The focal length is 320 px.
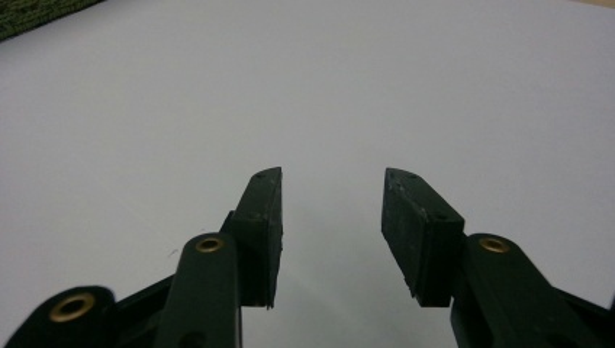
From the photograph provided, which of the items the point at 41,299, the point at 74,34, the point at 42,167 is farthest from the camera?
the point at 74,34

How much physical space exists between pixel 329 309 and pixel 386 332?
26 millimetres

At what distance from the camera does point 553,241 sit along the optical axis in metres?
0.154

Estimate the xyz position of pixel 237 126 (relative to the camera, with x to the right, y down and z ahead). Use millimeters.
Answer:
(-50, -33, 224)

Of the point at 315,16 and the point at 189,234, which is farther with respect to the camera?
the point at 315,16

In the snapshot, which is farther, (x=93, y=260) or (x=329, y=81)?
(x=329, y=81)

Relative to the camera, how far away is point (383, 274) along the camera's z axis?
15.0 centimetres

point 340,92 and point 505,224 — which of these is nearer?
point 505,224

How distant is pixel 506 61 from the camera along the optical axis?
0.808 ft

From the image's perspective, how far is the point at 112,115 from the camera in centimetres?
24.4

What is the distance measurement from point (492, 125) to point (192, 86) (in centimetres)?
22.7

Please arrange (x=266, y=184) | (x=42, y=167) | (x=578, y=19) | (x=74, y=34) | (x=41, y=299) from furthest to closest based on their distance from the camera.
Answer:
(x=74, y=34), (x=578, y=19), (x=42, y=167), (x=41, y=299), (x=266, y=184)

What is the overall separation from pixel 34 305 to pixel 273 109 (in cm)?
17.5

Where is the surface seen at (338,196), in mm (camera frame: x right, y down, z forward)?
(18, 13, 181)

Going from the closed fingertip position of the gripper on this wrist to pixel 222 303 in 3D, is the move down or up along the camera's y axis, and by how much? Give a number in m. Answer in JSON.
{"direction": "down", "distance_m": 0.016}

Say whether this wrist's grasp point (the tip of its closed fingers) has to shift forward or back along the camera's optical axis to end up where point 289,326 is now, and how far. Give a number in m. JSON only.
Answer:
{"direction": "forward", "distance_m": 0.027}

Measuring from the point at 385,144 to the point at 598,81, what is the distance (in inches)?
6.51

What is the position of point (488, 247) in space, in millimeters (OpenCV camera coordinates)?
(40, 16, 69)

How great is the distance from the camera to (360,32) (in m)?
0.292

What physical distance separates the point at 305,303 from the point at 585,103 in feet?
0.743

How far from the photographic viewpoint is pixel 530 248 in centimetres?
15.3

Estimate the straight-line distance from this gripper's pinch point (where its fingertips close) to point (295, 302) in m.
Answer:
0.064

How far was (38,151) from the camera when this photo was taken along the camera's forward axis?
0.225 meters

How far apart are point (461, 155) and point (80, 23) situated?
414 millimetres

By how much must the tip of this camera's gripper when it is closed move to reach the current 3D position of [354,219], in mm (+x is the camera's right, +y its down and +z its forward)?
(17, 18, 58)

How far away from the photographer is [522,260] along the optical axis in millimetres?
64

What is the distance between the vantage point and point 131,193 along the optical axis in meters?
0.194
